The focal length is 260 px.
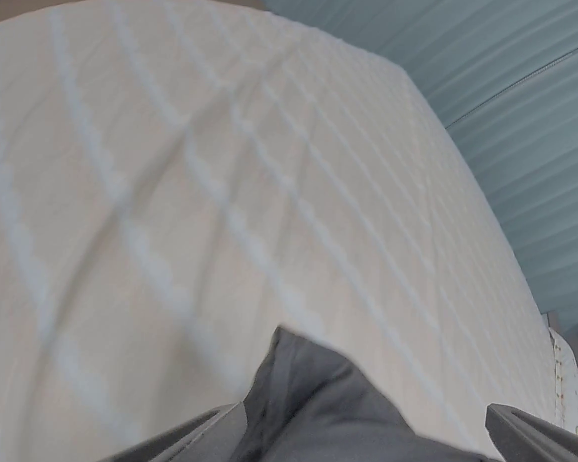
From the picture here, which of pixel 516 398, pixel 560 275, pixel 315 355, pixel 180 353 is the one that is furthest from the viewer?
pixel 560 275

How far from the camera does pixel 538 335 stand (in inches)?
25.43

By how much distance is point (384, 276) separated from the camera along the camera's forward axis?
282 mm

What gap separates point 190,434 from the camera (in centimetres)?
6.4

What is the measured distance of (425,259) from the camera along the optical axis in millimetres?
351

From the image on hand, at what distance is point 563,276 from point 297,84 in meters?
1.651

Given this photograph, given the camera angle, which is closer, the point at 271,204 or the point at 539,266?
the point at 271,204

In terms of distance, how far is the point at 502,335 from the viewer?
422mm

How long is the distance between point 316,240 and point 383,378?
0.500 ft

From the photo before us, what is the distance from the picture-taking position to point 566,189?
0.808 m

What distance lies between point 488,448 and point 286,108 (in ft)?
1.943

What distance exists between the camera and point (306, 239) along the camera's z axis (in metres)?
0.247

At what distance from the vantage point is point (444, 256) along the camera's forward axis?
0.398m

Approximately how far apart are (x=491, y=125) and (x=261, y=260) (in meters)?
1.365

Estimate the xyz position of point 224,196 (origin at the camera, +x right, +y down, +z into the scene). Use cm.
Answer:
(-5.4, -2.9, 22.2)

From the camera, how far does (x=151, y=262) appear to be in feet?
0.556

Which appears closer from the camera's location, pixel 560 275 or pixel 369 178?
pixel 369 178

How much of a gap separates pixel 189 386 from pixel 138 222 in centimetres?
11.3

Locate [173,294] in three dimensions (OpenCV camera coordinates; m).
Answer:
(-0.077, 0.039, 0.167)

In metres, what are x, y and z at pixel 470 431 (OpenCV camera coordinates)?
(0.243, 0.281, 0.230)

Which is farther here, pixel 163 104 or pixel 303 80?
pixel 303 80

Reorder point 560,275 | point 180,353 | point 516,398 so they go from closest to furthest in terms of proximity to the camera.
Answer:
point 180,353, point 516,398, point 560,275

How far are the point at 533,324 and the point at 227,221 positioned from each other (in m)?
1.128
